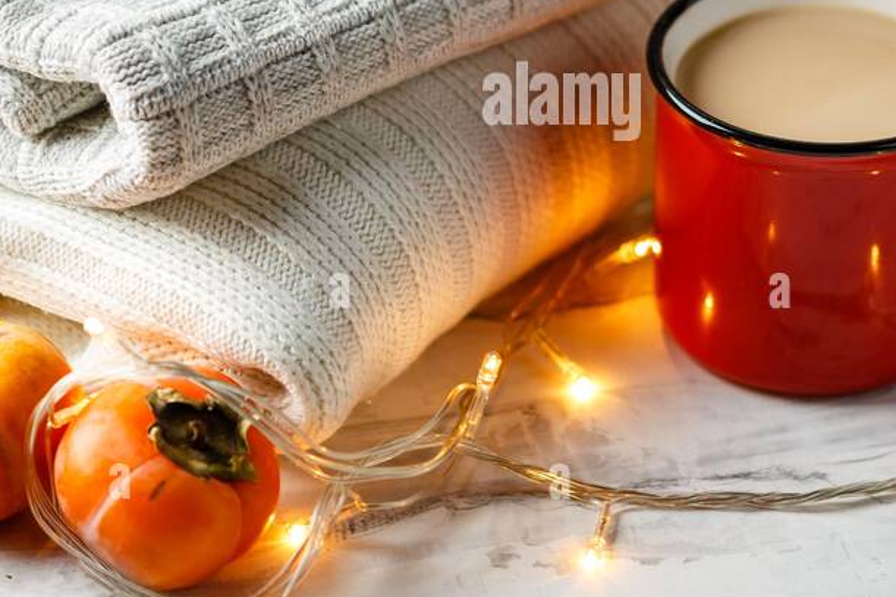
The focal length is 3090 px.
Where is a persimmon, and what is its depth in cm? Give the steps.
Location: (163, 481)
Edge pixels: (65, 433), (263, 528)
Apparent size = sqrt((263 - 65)^2 + (528 - 433)^2) = 220 px
True size: about 5.4 cm
Depth = focal length * true size / apparent size = 3090 * 5.4 / 220 = 75.8 cm
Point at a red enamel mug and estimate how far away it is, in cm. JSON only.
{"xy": [846, 209], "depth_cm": 78.5}
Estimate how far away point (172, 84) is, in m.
0.75
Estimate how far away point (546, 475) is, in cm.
80.1
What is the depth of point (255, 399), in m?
0.78
